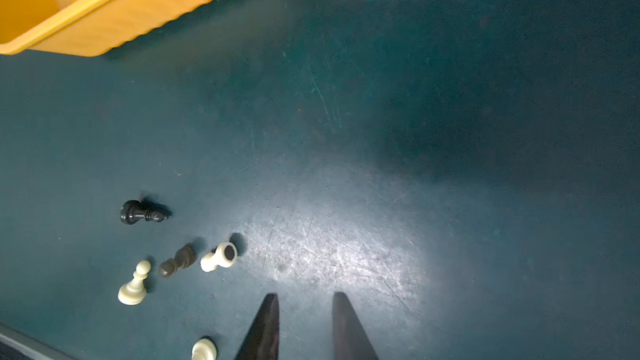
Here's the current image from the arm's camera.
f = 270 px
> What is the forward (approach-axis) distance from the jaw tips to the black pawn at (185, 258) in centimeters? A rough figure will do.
10 cm.
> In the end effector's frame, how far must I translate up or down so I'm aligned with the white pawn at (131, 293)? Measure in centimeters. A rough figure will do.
12 cm down.
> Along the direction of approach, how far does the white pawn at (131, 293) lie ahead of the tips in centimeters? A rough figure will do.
10 cm.
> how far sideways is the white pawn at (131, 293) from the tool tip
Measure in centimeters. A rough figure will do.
15 cm left.
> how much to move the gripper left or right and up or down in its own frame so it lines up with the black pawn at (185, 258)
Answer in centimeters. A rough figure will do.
9 cm left, 8 cm down.
